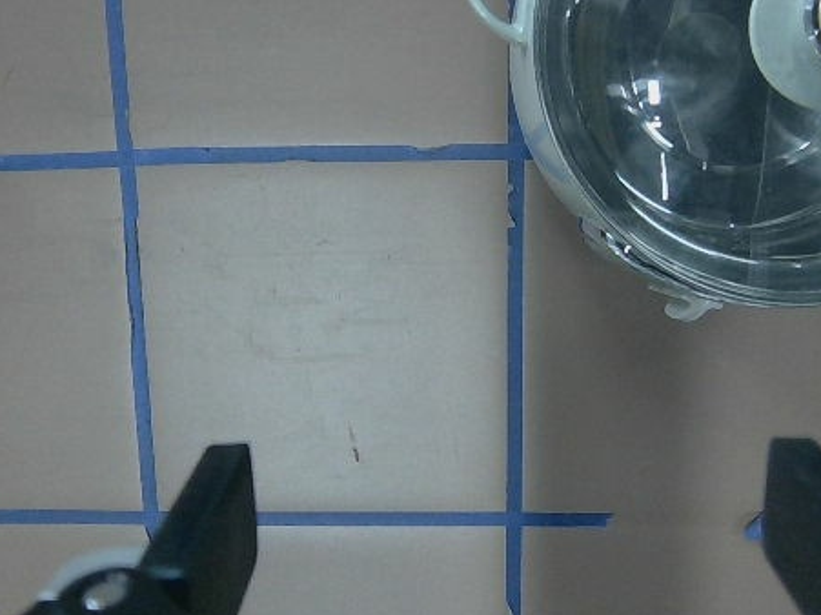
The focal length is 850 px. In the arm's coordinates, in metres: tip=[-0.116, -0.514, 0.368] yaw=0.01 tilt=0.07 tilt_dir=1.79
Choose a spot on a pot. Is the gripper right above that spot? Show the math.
Pot: at (756, 33)
Where the gripper would land: (488, 238)
Offset right in the image ≈ 0.106 m
Offset up in the image ≈ 0.099 m
Image right, in the arm's axes = (cos(yaw), sin(yaw)) = (cos(0.01), sin(0.01)) = (1.000, 0.010)
Image up, in the arm's axes = (-sin(yaw), cos(yaw)) = (-0.010, 1.000)
Move = offset right × image right + offset up × image up = 0.106 × (1.000, 0.010) + 0.099 × (-0.010, 1.000) = (0.105, 0.100) m
New position = tip + move = (-0.116, -0.514) + (0.105, 0.100) = (-0.011, -0.414) m
Distance to move = √(0.105² + 0.100²) = 0.145 m
Lined up (within 0.02 m)? 0.145 ≥ 0.02, so no
